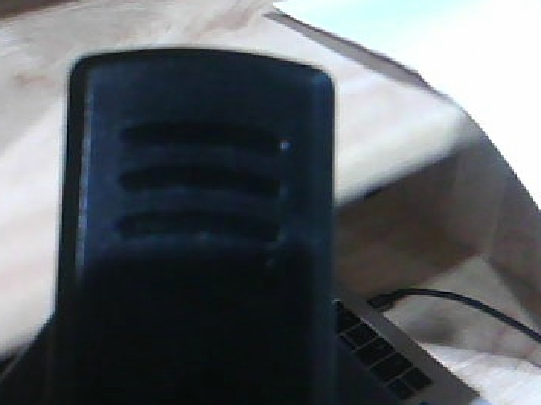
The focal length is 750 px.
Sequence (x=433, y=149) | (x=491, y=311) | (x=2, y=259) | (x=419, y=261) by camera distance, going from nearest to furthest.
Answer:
(x=2, y=259) < (x=433, y=149) < (x=491, y=311) < (x=419, y=261)

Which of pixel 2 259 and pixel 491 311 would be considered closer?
pixel 2 259

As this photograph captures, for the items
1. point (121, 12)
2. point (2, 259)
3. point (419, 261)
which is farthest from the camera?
point (419, 261)

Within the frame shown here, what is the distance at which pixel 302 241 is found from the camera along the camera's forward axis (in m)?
0.09

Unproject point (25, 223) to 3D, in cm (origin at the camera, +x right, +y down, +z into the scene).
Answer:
(-7.9, 0.7, 23.6)

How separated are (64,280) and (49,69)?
10.38 inches

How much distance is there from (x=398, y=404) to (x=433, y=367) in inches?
21.65

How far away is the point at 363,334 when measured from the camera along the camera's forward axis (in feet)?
2.11

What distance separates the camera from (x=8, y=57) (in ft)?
1.10

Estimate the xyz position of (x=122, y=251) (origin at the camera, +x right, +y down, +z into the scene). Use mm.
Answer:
(-16, 6, 83)

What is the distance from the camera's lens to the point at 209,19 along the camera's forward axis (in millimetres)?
371

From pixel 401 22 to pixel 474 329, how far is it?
381 millimetres

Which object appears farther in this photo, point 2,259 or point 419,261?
point 419,261

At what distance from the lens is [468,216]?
74.7cm

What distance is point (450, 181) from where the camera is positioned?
29.46 inches

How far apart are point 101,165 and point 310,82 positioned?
27mm

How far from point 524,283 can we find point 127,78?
0.68 meters

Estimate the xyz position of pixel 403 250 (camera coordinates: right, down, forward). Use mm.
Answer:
(127, 46, 752)

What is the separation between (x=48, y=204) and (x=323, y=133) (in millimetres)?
173

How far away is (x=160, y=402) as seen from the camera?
0.08 meters

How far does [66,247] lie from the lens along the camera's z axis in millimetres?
83

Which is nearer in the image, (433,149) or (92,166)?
(92,166)

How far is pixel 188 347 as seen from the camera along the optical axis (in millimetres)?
83
